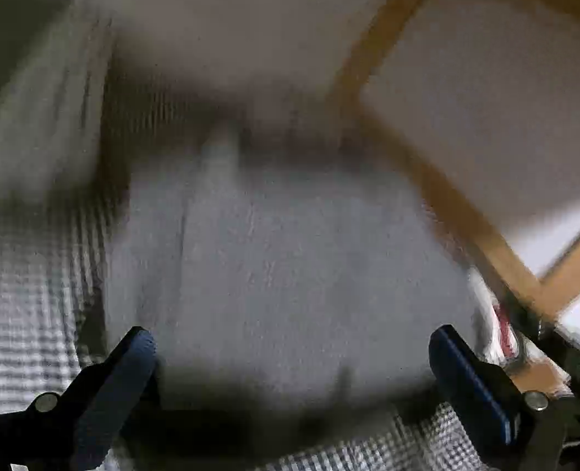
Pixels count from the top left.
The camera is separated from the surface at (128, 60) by 1022 mm.
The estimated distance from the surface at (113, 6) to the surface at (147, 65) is 280 mm.
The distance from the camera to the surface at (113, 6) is 852 mm.
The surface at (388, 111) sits 1106 mm from the camera.
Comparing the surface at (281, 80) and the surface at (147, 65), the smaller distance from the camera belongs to the surface at (147, 65).
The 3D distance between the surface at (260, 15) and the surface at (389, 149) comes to 703 mm.
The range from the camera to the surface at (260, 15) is 1078 mm.
